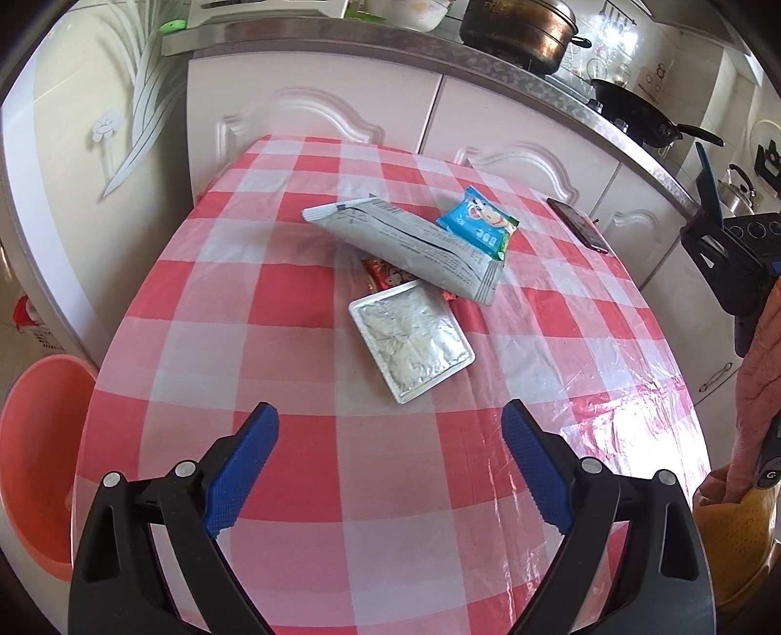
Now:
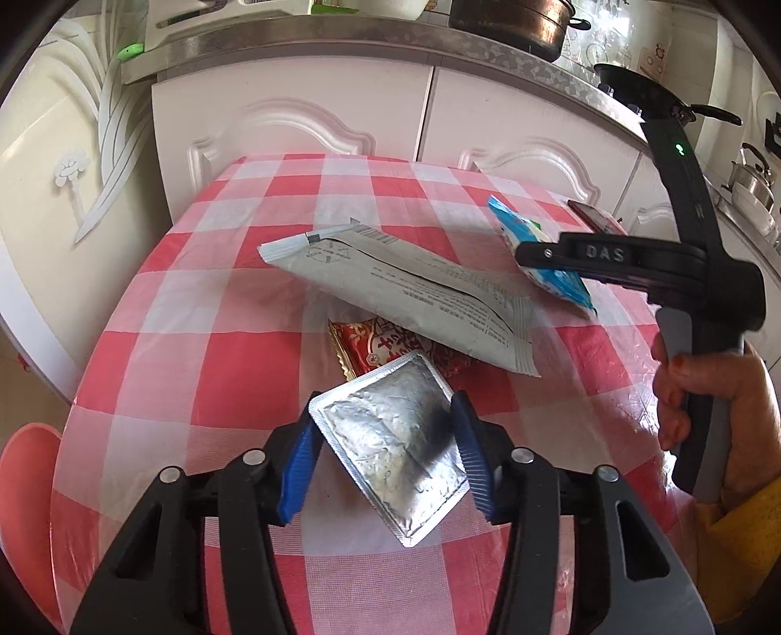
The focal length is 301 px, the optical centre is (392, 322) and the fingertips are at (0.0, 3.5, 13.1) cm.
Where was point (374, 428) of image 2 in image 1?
[389, 323]
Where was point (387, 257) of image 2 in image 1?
[394, 223]
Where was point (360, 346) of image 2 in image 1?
[381, 273]
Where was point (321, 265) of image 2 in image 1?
[346, 225]
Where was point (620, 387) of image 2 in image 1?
[571, 336]
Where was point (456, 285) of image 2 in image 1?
[441, 244]
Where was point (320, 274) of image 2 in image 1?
[345, 231]
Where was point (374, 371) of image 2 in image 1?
[393, 288]
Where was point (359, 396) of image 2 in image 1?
[381, 303]
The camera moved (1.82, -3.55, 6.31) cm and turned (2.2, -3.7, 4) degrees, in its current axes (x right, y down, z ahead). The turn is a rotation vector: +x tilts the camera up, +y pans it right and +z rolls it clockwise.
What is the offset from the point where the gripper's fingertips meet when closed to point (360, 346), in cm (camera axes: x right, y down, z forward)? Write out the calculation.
Same point in image 1: (381, 273)
Lens distortion: small
Corrected for the turn = (381, 273) rotated by (-2.2, 3.7, -4) degrees = (397, 285)
Disparity in y = 285 - 346 = -61 px
Pixels from centre = 285 - 322 = -37 px
Depth = (focal length · move down - pixels from centre · move ahead) / disparity = (301 · (-3.55) - (-37) · 6.31) / (-61) = (-1068.55 - (-233.47)) / (-61) = -835.08 / (-61) = 13.7 cm
Right of the camera = (x - centre x) · depth / focal length = (360 - 392) · 13.7 / 301 = -1.5 cm
Down from the camera = (y - centre y) · depth / focal length = (346 - 322) · 13.7 / 301 = 1.1 cm
From the fingertips = (right, down, depth) - fingertips = (-1.5, 1.1, 13.7) - (0.0, 3.5, 13.1) = (-1.5, -2.4, 0.6) cm
Between the fingers? no
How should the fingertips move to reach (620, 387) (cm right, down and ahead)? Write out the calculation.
Same point in image 1: (571, 336)
Lens distortion: too large to triangulate
Depth ≈ 16.2 cm
Right of the camera ≈ 15.9 cm
Down from the camera ≈ 4.5 cm
From the fingertips = (right, down, depth) - fingertips = (15.9, 4.5, 16.2) - (0.0, 3.5, 13.1) = (15.9, 1.0, 3.1) cm
Between the fingers? no
